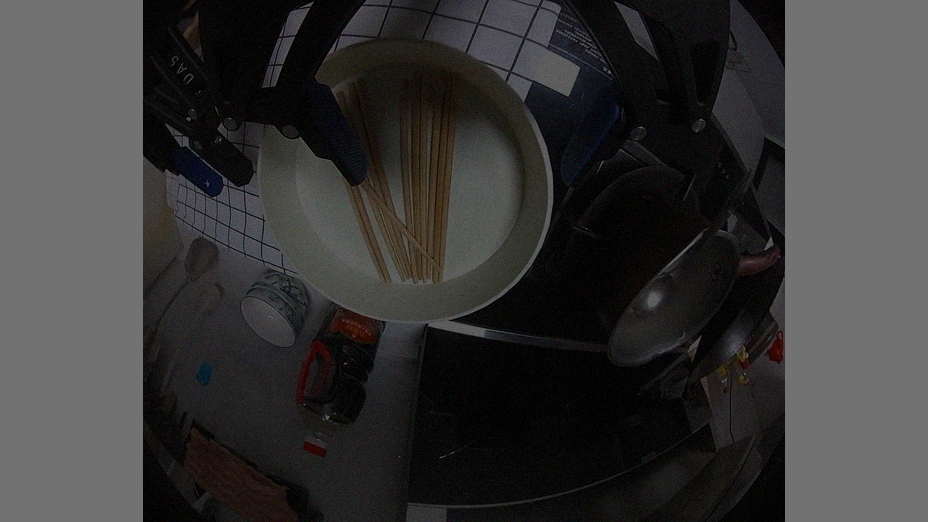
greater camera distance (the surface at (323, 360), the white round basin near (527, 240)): The surface at (323, 360)
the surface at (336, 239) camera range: 286 mm
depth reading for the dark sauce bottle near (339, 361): 283 mm
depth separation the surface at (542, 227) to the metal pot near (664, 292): 41 mm
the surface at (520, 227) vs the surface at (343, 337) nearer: The surface at (520, 227)
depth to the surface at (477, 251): 290 mm
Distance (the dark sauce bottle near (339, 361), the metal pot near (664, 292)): 453 mm
